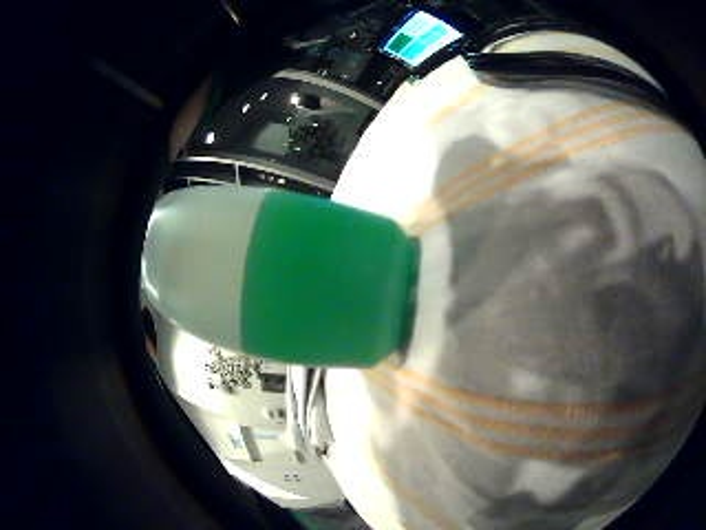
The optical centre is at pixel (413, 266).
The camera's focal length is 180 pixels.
- what depth is the surface at x=254, y=248 at
- Roughly 35 millimetres
- Estimate the distance from the camera to the surface at x=254, y=268.
- Roughly 35 millimetres
- Kindly provide the distance between the surface at x=254, y=248 and the surface at x=254, y=268.
- Roughly 5 millimetres
